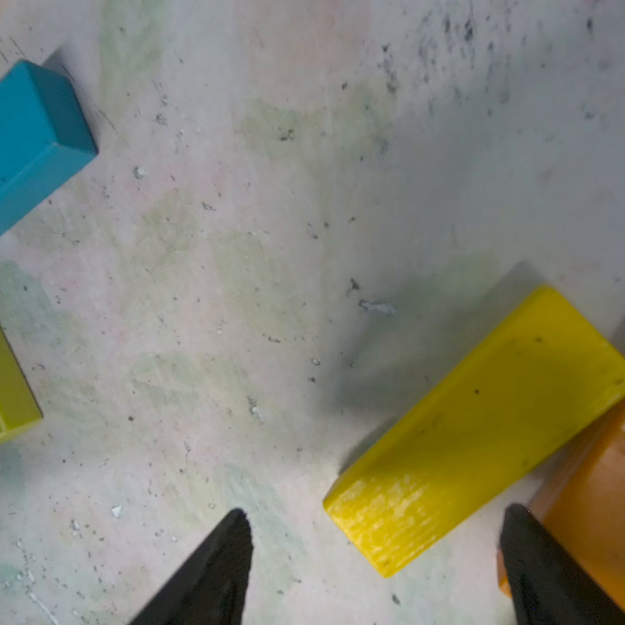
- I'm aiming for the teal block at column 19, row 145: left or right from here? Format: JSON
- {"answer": "left"}
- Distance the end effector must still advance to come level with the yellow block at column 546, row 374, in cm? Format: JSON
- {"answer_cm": 1.4}
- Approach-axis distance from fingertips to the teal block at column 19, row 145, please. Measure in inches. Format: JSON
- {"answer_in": 3.2}
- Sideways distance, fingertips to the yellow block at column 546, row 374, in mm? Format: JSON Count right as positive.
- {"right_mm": 45}
